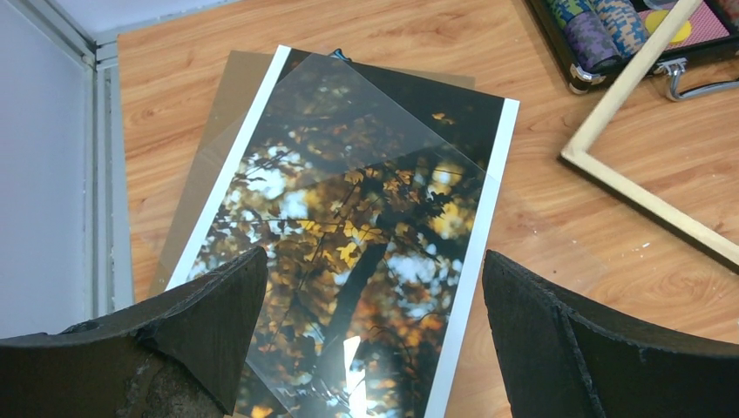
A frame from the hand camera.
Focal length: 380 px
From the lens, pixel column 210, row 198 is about 0.412 m away.
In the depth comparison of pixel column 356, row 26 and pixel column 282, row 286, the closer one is pixel column 282, row 286.
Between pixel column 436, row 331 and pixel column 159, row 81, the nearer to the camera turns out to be pixel column 436, row 331.
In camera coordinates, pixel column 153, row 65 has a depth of 0.500 m.
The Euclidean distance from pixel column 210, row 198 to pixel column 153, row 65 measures 0.233 m.
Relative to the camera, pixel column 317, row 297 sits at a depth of 0.373 m.
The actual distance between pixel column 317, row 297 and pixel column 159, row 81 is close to 0.361 m.
